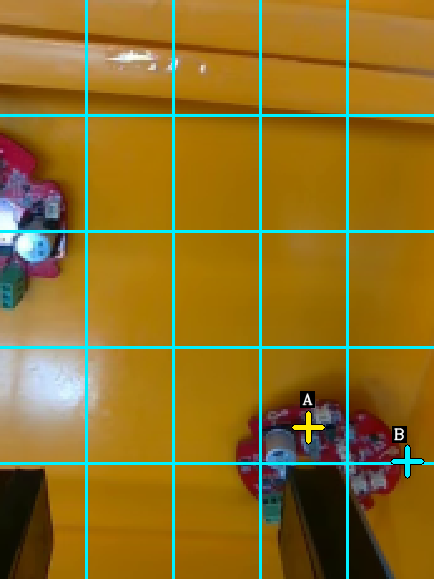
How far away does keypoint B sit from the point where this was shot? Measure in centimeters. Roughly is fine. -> 32 cm.
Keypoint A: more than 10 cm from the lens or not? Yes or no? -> Yes.
